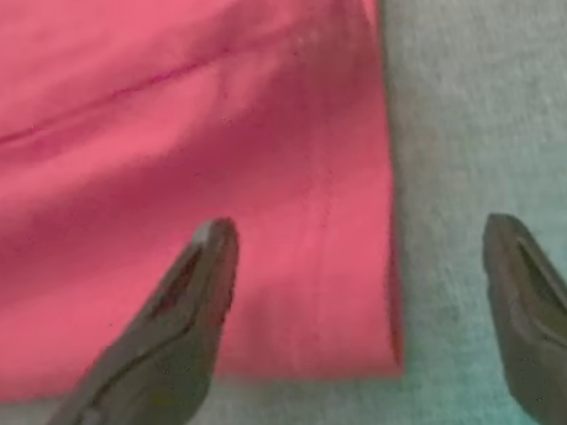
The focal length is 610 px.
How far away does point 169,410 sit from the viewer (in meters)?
0.083

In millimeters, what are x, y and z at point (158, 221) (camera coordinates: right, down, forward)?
(-26, 2, 133)

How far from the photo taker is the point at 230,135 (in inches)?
4.94

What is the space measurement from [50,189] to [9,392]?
43mm

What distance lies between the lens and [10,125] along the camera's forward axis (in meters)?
0.153

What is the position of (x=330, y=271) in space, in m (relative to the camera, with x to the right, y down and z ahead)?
(0.009, 0.011, 0.113)

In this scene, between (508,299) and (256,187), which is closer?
(508,299)

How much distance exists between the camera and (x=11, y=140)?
0.497ft

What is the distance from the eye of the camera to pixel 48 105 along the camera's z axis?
5.88 inches

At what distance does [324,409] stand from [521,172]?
0.191ft

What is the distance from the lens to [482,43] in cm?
13.0

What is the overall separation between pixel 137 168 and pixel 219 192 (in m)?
0.017

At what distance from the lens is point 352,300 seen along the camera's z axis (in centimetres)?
10.8

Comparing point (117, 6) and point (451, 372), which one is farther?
point (117, 6)

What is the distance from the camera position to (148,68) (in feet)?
0.446

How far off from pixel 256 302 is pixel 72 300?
0.142ft

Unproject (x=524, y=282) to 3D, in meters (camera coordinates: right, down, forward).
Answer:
(0.036, 0.010, 0.088)

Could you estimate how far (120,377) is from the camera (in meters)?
0.080

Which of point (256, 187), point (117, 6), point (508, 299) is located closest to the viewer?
point (508, 299)

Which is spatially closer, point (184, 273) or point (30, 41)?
point (184, 273)

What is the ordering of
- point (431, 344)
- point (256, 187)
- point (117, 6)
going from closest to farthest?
point (431, 344) < point (256, 187) < point (117, 6)

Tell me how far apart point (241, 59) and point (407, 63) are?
38mm
